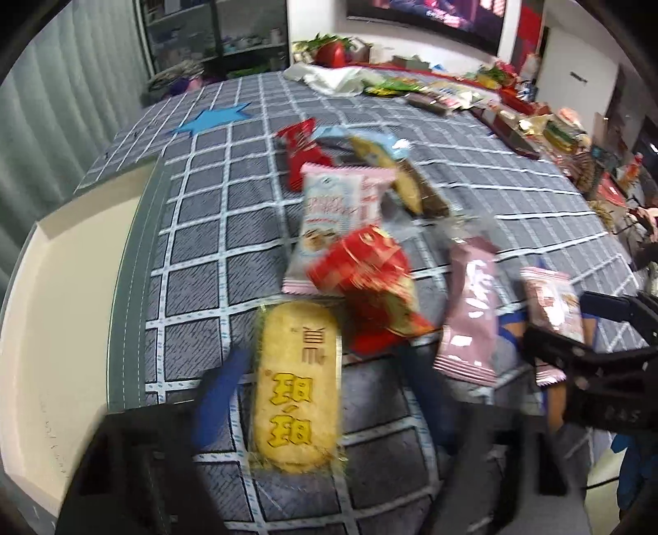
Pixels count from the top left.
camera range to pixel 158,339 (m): 0.12
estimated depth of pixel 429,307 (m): 0.13
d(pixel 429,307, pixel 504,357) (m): 0.06
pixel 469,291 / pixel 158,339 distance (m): 0.17
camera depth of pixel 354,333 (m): 0.11
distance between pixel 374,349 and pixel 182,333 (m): 0.10
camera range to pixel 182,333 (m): 0.12
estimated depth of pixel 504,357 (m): 0.11
